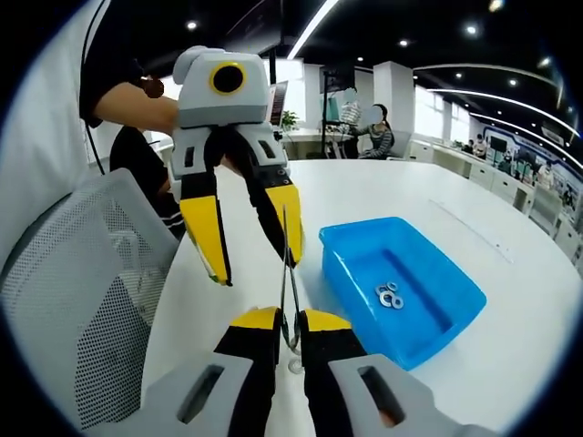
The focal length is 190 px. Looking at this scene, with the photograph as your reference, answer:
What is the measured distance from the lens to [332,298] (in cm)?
18.9

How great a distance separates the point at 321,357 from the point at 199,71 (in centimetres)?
18.8

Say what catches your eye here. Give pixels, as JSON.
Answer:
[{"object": "ring", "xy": [297, 368]}, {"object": "tweezers", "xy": [285, 264]}]

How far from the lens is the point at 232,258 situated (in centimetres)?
24.8

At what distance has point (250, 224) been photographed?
12.78 inches

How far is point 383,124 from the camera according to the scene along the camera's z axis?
1.867 meters

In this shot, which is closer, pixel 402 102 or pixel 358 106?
pixel 358 106

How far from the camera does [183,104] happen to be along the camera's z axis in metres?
0.111

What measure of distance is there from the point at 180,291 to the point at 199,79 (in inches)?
8.60

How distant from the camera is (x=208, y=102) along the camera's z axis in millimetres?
118

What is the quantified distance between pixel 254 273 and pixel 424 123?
227.34 inches

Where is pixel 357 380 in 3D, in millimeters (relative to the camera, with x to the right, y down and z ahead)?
(21, 51, 44)

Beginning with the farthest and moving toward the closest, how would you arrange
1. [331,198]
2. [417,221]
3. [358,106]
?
1. [358,106]
2. [331,198]
3. [417,221]

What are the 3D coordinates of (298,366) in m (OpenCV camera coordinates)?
(0.005, 0.118, 0.125)

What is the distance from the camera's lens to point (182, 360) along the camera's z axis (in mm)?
118

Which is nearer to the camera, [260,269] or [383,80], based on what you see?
[260,269]

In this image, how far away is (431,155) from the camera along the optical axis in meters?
2.362

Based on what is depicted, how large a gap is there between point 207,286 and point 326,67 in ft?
7.164
